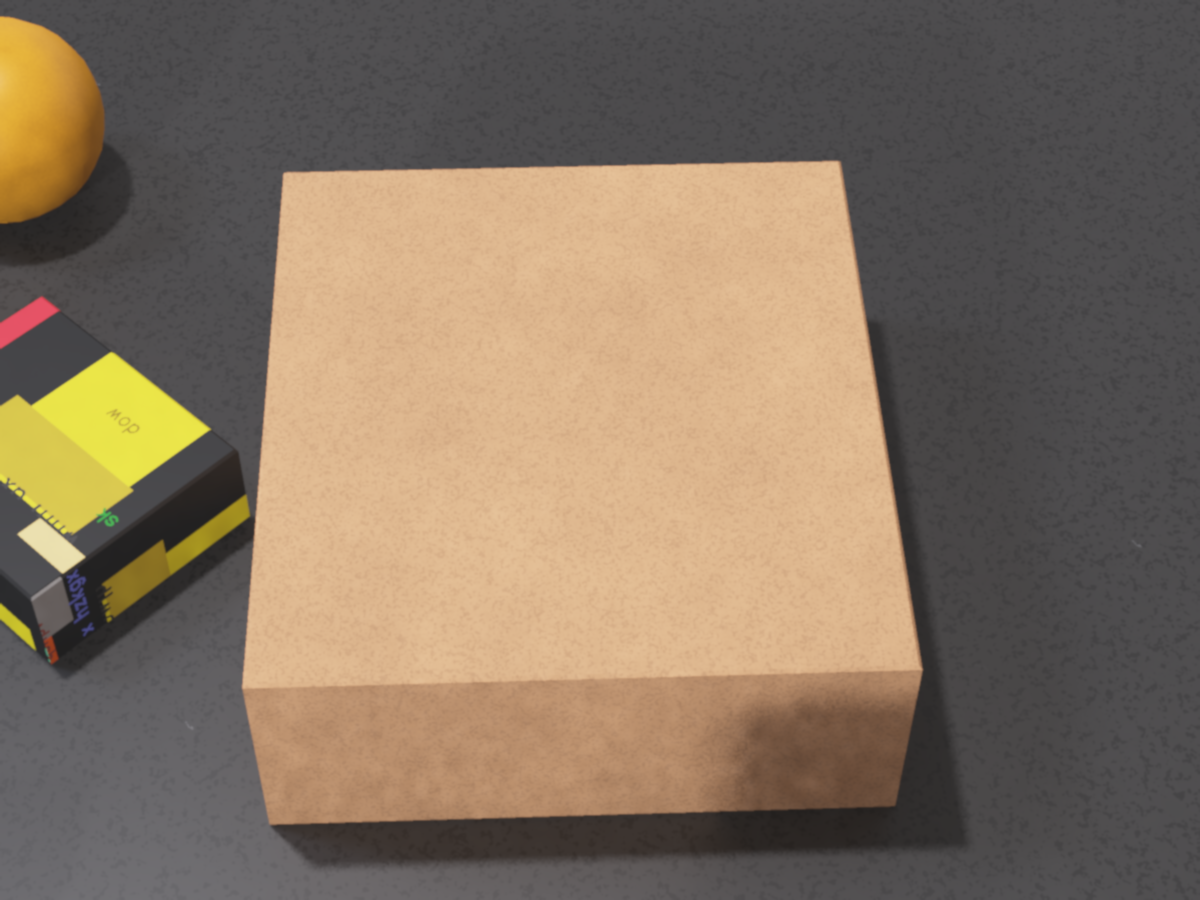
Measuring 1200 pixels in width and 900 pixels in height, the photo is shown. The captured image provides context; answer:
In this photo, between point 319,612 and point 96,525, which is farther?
point 96,525

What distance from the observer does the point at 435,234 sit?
1.960ft

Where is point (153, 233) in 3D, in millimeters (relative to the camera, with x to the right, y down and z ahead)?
(-137, -66, 683)

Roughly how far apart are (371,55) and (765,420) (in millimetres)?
251

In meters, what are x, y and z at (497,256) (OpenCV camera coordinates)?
(-0.027, -0.051, 0.592)

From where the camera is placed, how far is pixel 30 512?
57.4 cm

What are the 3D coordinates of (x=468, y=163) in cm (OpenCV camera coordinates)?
(-4.2, -9.1, 70.5)

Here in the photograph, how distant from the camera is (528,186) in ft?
2.00

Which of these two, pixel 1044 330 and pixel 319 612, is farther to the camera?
pixel 1044 330

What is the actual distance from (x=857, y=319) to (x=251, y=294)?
0.19 m

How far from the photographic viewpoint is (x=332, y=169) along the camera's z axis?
70.2 cm

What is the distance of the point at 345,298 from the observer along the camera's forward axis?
58.1 centimetres

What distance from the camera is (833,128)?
717mm

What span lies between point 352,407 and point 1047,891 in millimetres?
207

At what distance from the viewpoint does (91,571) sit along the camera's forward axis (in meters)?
0.57

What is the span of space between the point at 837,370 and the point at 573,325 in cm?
6.9

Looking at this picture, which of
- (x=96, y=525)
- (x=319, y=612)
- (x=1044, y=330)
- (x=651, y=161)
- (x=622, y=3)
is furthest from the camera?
(x=622, y=3)

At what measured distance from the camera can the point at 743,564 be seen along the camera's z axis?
52.5 centimetres

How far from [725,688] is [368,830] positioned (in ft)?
0.33

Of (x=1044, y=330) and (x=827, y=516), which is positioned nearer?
(x=827, y=516)

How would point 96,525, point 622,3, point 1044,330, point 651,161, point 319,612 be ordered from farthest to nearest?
point 622,3 → point 651,161 → point 1044,330 → point 96,525 → point 319,612

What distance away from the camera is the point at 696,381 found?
563 millimetres

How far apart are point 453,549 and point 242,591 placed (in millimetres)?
91
